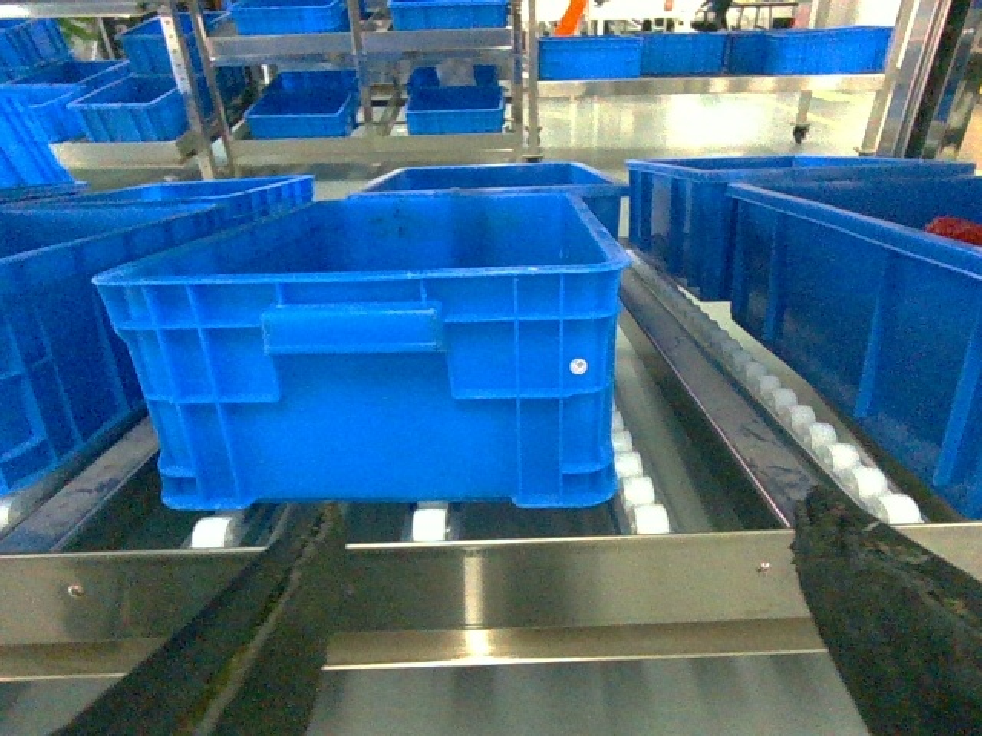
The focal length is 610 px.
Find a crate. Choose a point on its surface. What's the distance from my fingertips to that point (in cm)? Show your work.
Where the fingertips would meet: at (556, 519), depth ~ 10.1 cm
Crate: at (376, 348), depth ~ 34.7 cm
Ahead = object depth - fingertip depth = 34.7 - 10.1 = 24.6 cm
Right of the fingertips ~ -8.0 cm
Down from the fingertips ~ -4.1 cm
Total distance = sqrt(ahead**2 + right**2 + down**2) = sqrt(24.6**2 + (-8.0)**2 + (-4.1)**2) = 26.2 cm
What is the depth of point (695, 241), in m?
0.833
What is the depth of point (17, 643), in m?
0.371
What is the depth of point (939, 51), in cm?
94.1
